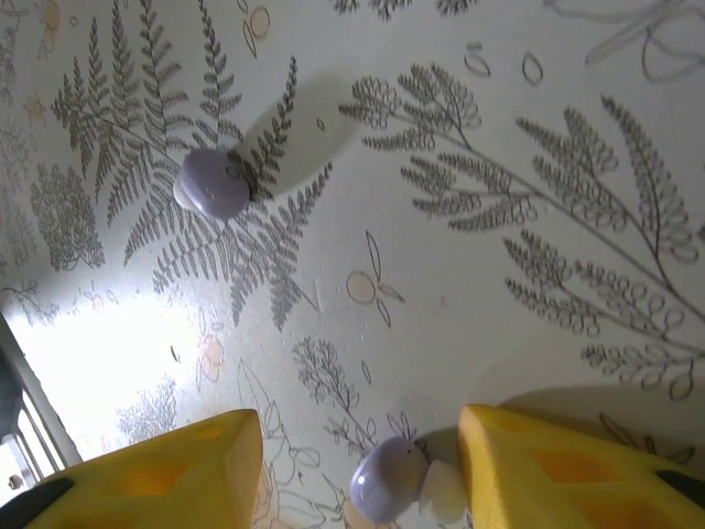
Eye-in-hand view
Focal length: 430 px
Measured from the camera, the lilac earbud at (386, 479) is 9.5 cm away.
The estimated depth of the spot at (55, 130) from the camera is 19.0 cm.
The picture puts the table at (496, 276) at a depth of 8.5 cm.
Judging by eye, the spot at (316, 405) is 12.0 cm from the camera.
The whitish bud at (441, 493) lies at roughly 9.4 cm from the camera.
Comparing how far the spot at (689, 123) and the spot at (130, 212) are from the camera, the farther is the spot at (130, 212).
